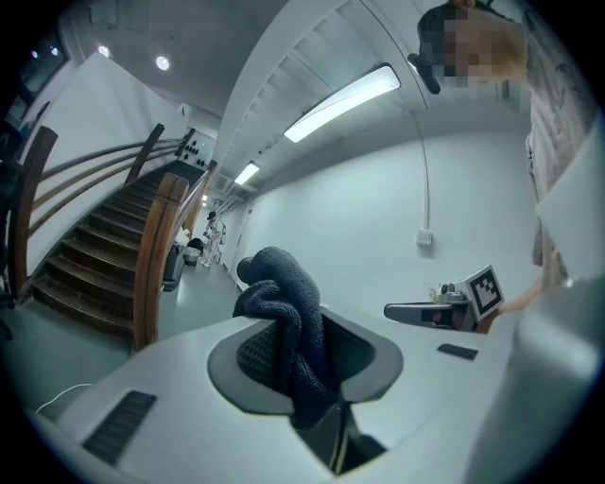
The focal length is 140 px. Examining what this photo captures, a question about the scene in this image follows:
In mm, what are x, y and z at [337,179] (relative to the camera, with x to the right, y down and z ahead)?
(375, -683, 1497)

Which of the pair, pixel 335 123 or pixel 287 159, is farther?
pixel 287 159

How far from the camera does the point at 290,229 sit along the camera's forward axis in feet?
6.205

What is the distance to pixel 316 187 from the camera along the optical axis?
5.679 ft

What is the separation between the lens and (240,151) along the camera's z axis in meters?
2.303

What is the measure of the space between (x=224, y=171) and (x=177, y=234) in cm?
222.5

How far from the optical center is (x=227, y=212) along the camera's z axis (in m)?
5.297

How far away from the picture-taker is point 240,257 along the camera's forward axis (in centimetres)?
314.5

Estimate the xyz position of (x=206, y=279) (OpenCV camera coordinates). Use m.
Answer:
(-2.013, 0.813, 2.600)

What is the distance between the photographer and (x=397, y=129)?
1030 mm

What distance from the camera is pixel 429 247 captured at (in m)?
0.709

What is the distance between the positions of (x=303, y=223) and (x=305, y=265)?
51.6cm

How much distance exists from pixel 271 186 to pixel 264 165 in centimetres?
45.7

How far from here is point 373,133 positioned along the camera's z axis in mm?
1246

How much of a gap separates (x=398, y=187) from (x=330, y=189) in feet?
2.427

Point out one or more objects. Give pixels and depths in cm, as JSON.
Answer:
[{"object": "cloth", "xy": [283, 318], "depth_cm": 8.4}]

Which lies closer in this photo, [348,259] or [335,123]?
[348,259]

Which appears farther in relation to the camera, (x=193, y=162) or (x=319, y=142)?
(x=193, y=162)
